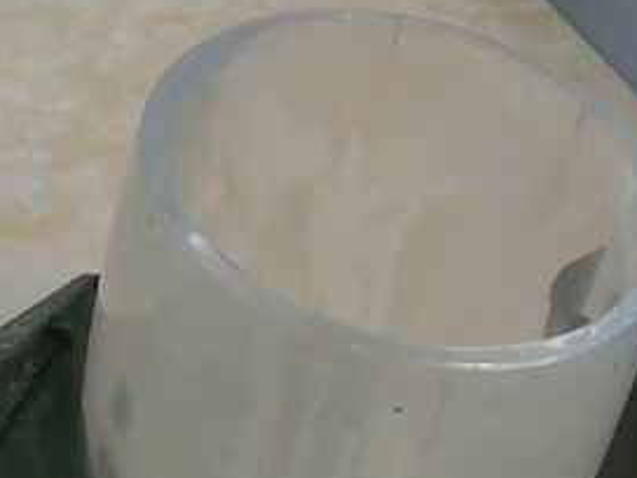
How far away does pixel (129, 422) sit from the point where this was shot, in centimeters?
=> 10.7 centimeters.
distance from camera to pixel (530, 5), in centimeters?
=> 44.3 centimeters.
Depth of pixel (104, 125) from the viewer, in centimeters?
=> 33.7 centimeters.
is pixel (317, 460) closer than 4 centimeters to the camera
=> No.
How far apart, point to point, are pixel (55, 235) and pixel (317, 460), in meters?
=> 0.225 meters.
